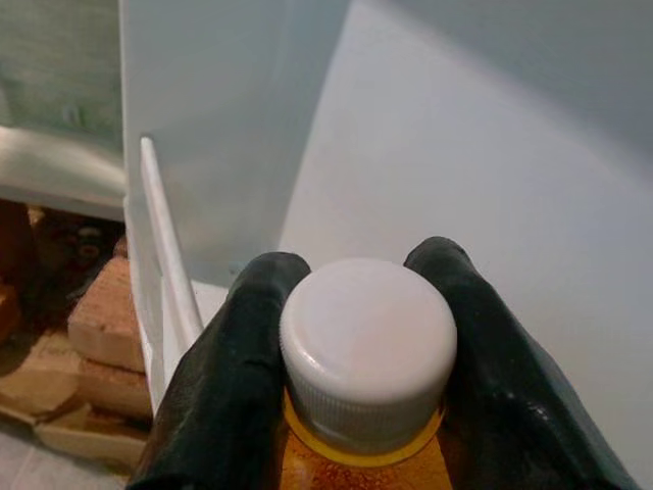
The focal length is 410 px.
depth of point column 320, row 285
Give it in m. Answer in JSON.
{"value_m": 0.07}
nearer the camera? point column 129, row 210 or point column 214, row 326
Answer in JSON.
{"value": "point column 214, row 326"}
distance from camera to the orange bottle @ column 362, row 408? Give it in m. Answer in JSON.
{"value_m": 0.06}
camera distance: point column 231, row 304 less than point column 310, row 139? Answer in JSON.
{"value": true}
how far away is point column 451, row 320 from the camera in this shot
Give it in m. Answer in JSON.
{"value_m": 0.06}
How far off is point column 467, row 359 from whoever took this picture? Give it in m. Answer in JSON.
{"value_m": 0.06}
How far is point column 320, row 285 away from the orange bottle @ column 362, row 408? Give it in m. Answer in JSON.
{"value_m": 0.02}
